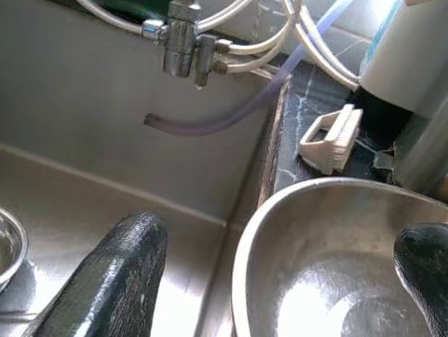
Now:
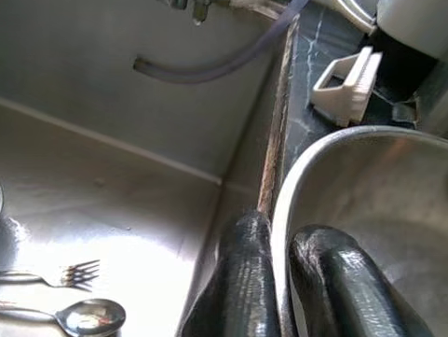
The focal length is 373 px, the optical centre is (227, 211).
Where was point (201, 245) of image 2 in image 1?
[208, 283]
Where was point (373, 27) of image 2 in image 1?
[356, 85]
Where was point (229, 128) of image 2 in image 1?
[232, 174]
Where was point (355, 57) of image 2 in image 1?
[337, 113]
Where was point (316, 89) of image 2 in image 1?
[302, 142]
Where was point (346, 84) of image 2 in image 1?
[327, 138]
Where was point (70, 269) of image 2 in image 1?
hidden
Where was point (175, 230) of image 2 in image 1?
[182, 270]
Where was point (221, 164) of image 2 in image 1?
[225, 208]
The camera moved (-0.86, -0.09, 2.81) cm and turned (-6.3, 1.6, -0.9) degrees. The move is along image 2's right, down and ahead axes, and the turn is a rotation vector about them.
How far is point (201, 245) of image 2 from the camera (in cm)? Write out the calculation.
In image 1: (208, 283)
Lens distortion: small
Without the rotation = (208, 283) rotated by (6.3, -1.6, 0.9) degrees = (197, 241)
Shift in x = 197 − 201 = -4 px, too small to triangulate
Depth ≈ 43.9 cm
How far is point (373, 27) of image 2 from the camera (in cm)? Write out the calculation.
In image 1: (356, 85)
Lens distortion: small
Without the rotation = (356, 85) rotated by (6.3, -1.6, 0.9) degrees = (352, 41)
Shift in x = 352 − 373 = -21 px
Pixels from centre = 352 − 227 = 125 px
Depth = (focal length × move right − pixels from centre × move ahead) ÷ shift = (373 × (-0.86) − 125 × 2.81) ÷ (-21) = (-320.78 − 351.25) ÷ (-21) = -672.03 ÷ (-21) = 32.0 cm
